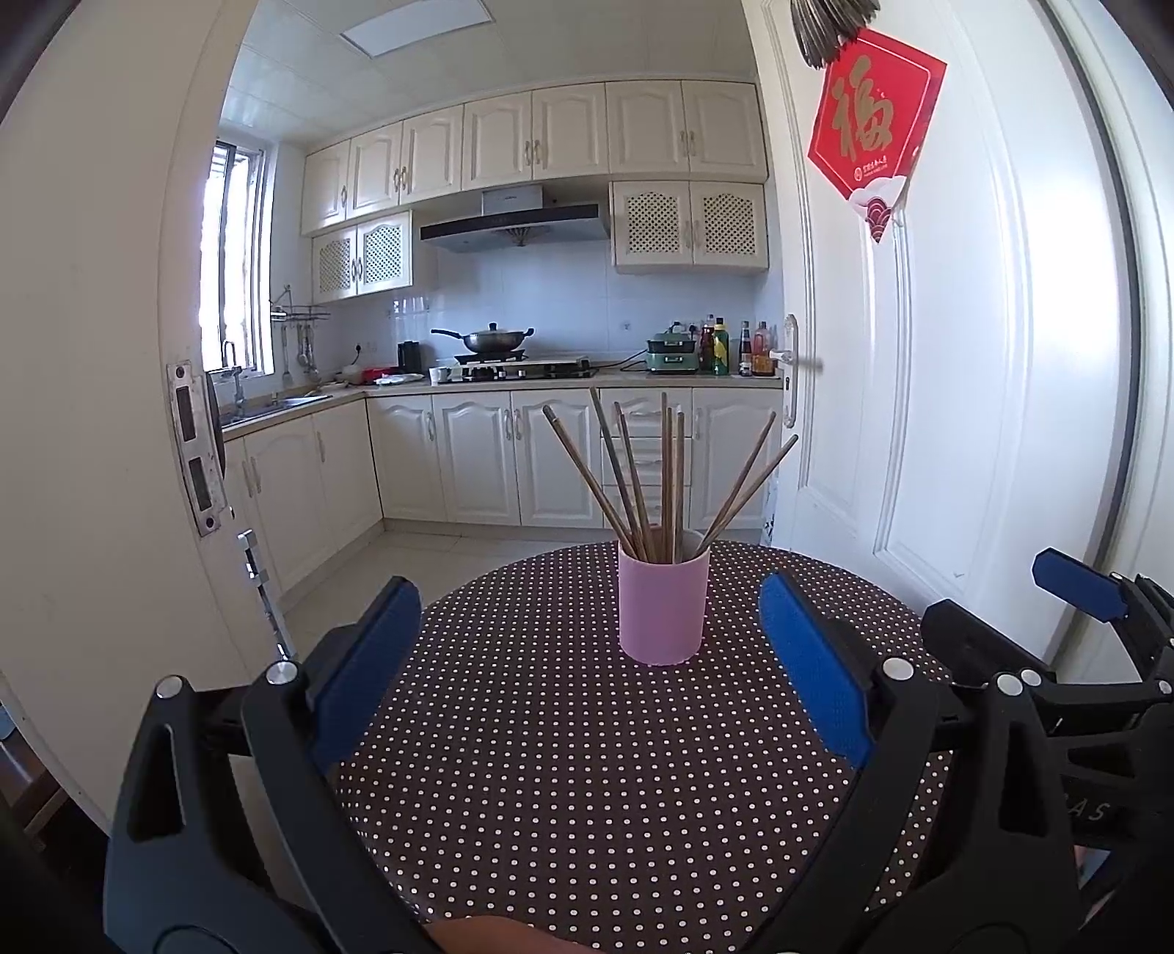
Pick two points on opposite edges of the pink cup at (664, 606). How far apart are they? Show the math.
Real size ≈ 7.4 cm
Endpoints: (619, 606), (705, 607)
Apparent size = √((705 − 619)² + (607 − 606)²) = 86 px
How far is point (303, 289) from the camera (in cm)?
214.0
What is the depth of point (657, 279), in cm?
222.8
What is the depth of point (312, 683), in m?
0.068
